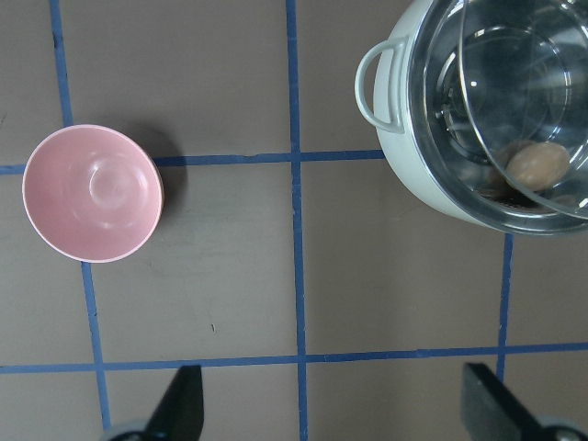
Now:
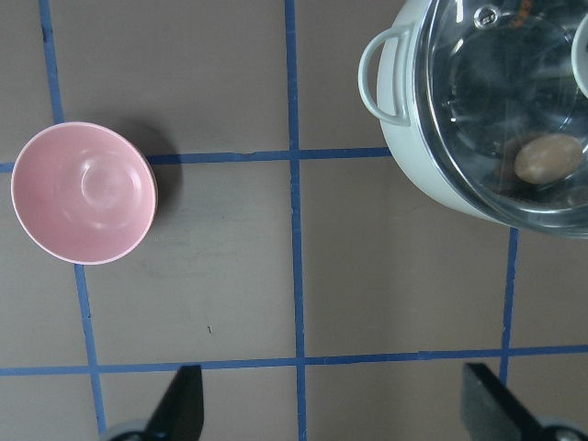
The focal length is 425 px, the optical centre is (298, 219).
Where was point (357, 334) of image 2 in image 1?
[356, 333]
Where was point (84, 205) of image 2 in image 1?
[92, 205]
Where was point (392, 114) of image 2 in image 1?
[387, 122]
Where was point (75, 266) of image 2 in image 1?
[82, 265]
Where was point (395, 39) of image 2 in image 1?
[390, 50]
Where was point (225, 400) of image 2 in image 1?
[227, 396]
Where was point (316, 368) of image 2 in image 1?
[317, 366]
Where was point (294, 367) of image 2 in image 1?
[295, 365]
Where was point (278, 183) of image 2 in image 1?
[280, 185]
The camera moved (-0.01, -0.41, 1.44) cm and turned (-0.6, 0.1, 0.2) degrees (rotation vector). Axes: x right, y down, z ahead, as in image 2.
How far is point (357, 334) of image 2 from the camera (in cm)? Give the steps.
Same point in image 1: (356, 333)
Lens distortion: small
Corrected for the turn = (356, 333) rotated by (0.6, -0.1, -0.2) degrees = (355, 328)
Disparity in y = 328 - 334 = -6 px, too small to triangulate
Depth ≈ 48.9 cm
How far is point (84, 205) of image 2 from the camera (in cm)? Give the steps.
Same point in image 1: (92, 205)
Lens distortion: small
Corrected for the turn = (92, 205) rotated by (0.6, -0.1, -0.2) degrees = (91, 201)
Disparity in x = 91 - 84 = 7 px, too small to triangulate
Depth ≈ 44.4 cm
